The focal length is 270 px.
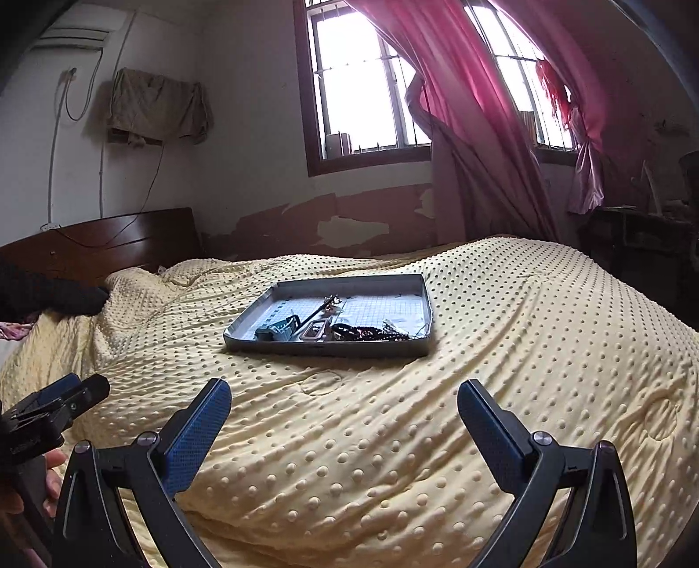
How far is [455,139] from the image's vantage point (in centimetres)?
108.6

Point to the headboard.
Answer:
(107, 240)

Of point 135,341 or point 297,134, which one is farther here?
point 297,134

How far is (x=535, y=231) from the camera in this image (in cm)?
99.7

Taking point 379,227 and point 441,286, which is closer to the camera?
point 441,286

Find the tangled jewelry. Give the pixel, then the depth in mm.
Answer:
(358, 332), 412 mm

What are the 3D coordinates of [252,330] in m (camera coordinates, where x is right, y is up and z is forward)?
(-0.189, -0.089, 0.502)

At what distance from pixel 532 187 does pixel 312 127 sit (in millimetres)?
1127

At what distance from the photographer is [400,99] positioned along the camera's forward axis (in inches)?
48.36

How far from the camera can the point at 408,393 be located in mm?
270

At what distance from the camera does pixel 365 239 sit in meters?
1.360

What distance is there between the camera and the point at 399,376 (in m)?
0.305

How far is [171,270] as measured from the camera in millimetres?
989

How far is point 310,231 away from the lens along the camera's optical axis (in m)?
1.431

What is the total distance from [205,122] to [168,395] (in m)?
1.800

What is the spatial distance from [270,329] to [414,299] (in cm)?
28.4

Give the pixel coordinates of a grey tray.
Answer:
(331, 349)

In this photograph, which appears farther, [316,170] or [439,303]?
[316,170]

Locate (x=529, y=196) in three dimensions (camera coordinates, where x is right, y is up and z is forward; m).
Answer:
(0.789, 0.402, 0.954)

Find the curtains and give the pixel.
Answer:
[459,108]

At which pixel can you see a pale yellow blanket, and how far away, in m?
(393, 438), 0.215 m

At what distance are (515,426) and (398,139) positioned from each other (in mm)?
1482
